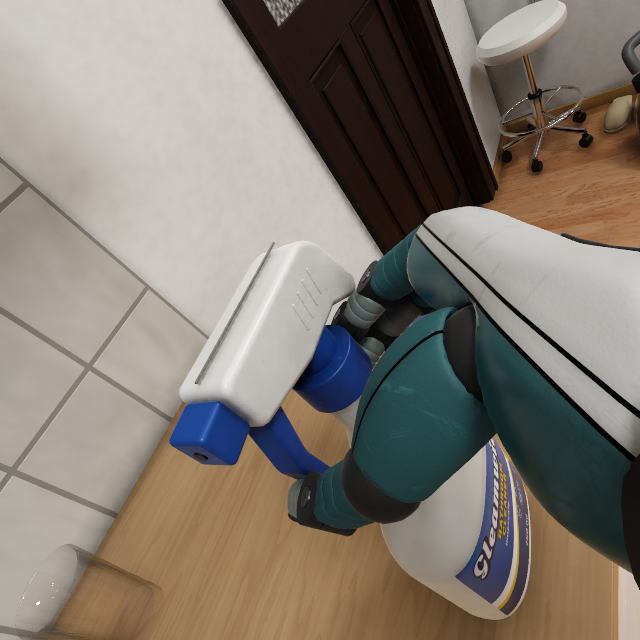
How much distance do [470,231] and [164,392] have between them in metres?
0.655

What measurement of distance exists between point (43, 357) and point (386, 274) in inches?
21.65

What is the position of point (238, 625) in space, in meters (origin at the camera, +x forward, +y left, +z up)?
(0.406, 0.077, -0.288)

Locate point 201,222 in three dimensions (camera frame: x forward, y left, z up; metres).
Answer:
(0.762, 0.210, 0.173)

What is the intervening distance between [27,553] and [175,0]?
34.57 inches

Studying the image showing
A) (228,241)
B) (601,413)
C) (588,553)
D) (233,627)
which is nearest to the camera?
(601,413)

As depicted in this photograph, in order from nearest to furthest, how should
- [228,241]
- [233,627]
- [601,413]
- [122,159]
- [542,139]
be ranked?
1. [601,413]
2. [233,627]
3. [122,159]
4. [228,241]
5. [542,139]

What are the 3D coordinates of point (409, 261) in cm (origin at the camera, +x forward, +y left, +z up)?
(12.7, -2.6, 1.7)

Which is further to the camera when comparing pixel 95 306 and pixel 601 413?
pixel 95 306

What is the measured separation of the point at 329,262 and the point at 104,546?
23.63 inches

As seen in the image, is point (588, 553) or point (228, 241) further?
point (228, 241)

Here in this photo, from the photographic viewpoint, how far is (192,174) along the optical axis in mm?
753

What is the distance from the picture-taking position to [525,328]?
0.228 ft

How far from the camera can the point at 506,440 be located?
7.4 centimetres

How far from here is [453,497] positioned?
21.1 centimetres

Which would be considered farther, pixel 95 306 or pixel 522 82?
pixel 522 82

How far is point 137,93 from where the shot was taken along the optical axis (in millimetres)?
683

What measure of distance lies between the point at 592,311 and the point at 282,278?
103 mm

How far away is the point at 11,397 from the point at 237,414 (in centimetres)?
53.2

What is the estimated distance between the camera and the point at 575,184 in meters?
1.808

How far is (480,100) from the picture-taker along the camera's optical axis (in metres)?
2.011

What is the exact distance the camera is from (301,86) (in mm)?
976

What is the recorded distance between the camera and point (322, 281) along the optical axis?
0.554 feet
